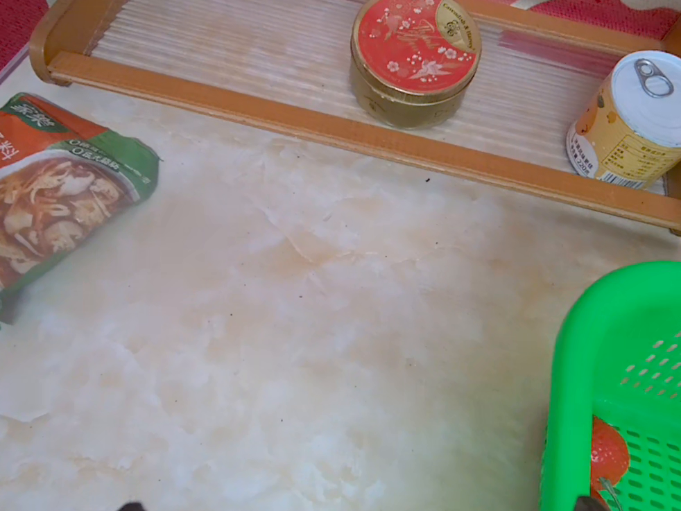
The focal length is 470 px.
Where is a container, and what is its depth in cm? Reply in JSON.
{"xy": [413, 33], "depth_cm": 35.0}
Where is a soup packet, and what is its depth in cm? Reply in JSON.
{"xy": [39, 175], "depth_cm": 29.5}
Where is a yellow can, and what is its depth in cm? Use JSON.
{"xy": [654, 114], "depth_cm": 31.0}
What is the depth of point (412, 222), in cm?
33.1
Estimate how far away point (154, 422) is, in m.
0.256
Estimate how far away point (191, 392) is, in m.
0.266
